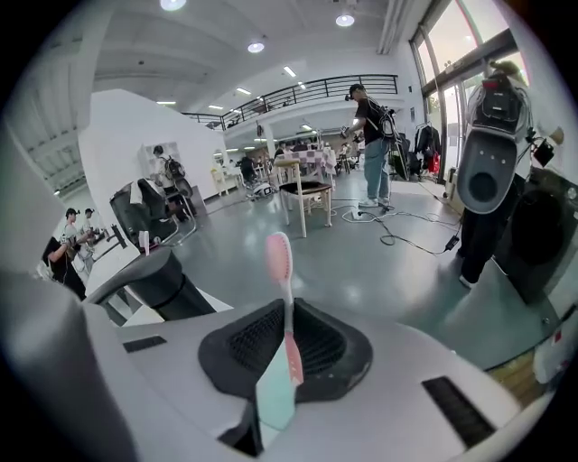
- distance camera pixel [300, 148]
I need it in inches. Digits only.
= 124.6
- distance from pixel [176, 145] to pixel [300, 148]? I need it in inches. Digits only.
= 124.9
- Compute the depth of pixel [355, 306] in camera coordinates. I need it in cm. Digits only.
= 62.0
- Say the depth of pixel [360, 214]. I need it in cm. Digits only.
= 140.9
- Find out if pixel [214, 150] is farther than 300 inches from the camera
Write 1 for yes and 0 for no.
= 0
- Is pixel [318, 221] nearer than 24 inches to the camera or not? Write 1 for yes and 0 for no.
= 0
